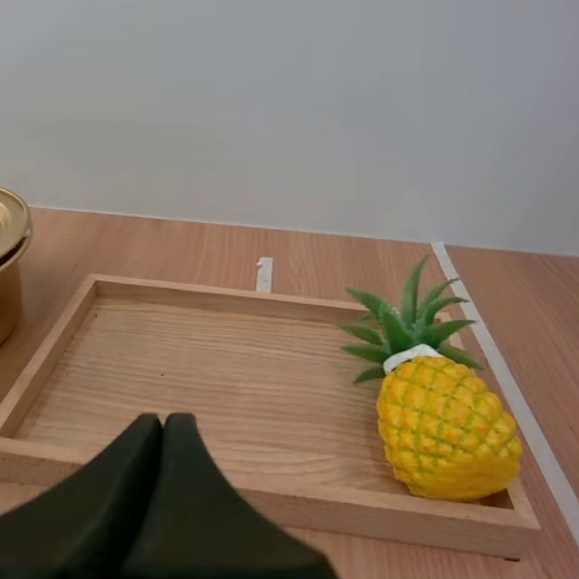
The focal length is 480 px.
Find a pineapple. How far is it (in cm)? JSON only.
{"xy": [447, 430], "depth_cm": 20.4}
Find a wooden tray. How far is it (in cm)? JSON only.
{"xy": [250, 361], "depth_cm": 31.0}
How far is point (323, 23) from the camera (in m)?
0.374
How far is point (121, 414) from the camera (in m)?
0.270
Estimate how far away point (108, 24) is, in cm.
39.3
